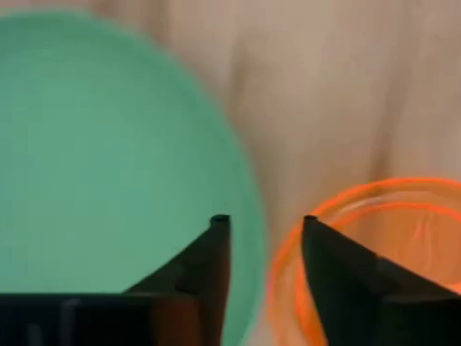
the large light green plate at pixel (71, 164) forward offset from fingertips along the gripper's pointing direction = 0.10 meters
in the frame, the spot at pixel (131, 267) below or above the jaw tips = Below
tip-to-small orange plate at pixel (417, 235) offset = Right by 0.09 meters, down by 0.04 meters, forward by 0.06 meters
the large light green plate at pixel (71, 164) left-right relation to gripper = Left
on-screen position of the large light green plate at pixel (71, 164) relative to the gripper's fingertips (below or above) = Above
